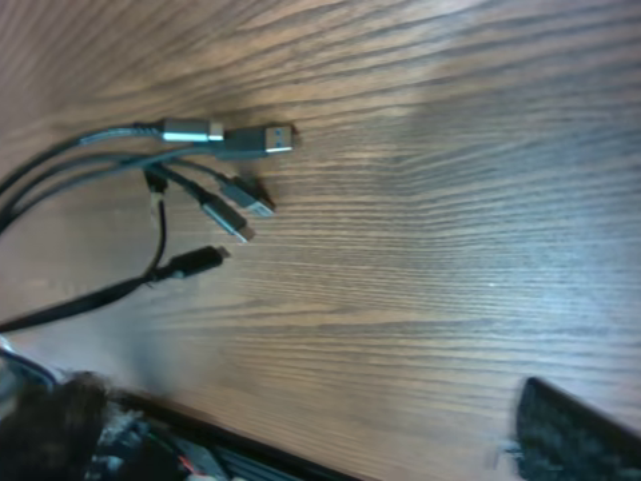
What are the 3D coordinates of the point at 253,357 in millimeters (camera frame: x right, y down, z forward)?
(-57, 98, 365)

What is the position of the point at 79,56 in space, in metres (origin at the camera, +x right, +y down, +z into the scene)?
(-0.150, -0.114, 0.266)

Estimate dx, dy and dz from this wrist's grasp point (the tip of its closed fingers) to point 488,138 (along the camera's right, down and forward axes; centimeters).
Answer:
(6.5, -7.4, 7.2)

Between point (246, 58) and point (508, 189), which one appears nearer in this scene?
point (508, 189)

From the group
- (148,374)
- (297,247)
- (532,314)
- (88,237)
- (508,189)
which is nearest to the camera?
(508,189)

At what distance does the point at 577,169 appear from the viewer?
0.156 m

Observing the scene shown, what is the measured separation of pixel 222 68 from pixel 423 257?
137 mm

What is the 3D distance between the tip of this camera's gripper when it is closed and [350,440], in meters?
0.294

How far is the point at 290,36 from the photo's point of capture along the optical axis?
0.608ft

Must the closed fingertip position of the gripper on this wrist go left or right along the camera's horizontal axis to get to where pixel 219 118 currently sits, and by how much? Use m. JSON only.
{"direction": "left", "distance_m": 0.054}

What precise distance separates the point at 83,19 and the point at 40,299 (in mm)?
490

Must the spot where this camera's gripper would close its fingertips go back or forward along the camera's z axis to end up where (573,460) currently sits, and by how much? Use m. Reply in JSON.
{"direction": "back", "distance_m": 0.021}

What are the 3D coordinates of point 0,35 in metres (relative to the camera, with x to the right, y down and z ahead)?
(-0.222, -0.142, 0.295)

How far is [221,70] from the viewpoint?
0.703 ft

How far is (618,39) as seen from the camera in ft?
0.427

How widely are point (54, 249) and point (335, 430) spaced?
0.354m

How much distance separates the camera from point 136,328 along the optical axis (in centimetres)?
46.8

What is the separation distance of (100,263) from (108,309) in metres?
0.084

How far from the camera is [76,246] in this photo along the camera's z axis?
0.430 meters

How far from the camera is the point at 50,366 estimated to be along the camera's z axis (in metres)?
0.813

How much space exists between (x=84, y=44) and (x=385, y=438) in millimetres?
336

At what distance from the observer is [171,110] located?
24.9cm

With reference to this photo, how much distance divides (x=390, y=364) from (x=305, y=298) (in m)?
0.068

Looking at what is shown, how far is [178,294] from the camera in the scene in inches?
14.67

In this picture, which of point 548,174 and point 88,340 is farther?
point 88,340

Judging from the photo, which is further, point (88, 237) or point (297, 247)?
point (88, 237)

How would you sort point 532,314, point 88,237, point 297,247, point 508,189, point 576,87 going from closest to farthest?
point 576,87 < point 508,189 < point 532,314 < point 297,247 < point 88,237
